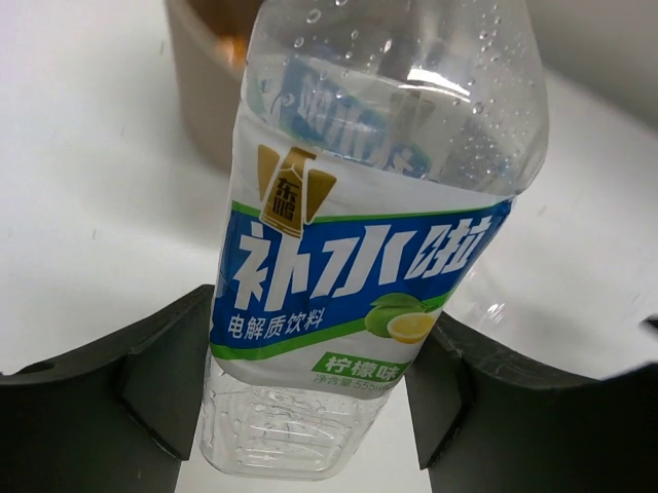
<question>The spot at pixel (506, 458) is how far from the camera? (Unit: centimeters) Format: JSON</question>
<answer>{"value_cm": 6.7}</answer>
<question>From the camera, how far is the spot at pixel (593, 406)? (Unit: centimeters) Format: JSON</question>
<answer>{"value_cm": 4.6}</answer>
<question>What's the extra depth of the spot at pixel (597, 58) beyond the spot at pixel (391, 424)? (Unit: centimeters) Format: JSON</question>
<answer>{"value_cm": 14.2}</answer>
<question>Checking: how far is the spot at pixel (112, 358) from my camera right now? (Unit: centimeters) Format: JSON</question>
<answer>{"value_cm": 7.7}</answer>
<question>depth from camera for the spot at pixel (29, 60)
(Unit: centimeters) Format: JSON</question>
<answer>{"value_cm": 38.8}</answer>
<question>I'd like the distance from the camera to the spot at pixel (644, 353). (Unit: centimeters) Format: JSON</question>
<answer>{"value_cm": 63.0}</answer>
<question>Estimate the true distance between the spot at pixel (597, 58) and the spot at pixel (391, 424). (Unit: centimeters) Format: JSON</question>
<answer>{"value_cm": 63.6}</answer>
